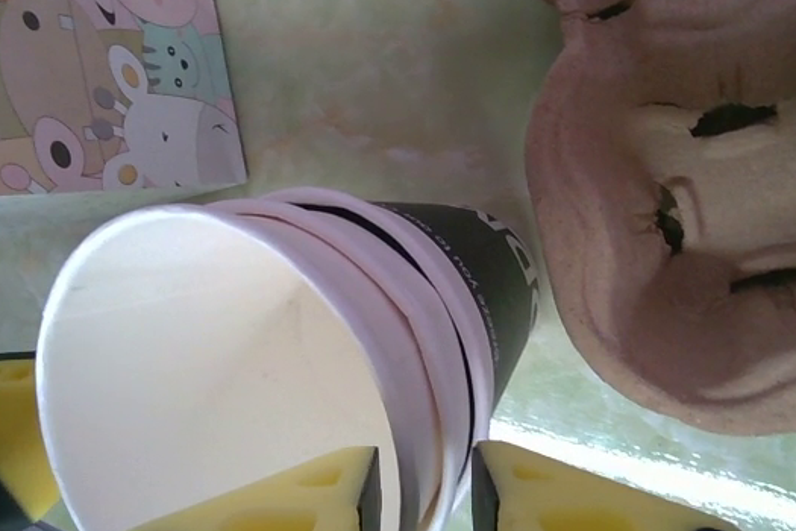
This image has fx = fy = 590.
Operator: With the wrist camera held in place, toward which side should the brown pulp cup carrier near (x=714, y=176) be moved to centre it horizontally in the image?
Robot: Left
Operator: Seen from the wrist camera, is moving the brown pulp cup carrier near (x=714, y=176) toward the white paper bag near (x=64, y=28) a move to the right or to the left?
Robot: Left
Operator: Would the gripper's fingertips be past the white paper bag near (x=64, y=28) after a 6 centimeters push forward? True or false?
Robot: False
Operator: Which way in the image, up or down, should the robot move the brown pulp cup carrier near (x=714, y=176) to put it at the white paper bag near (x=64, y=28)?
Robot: Up
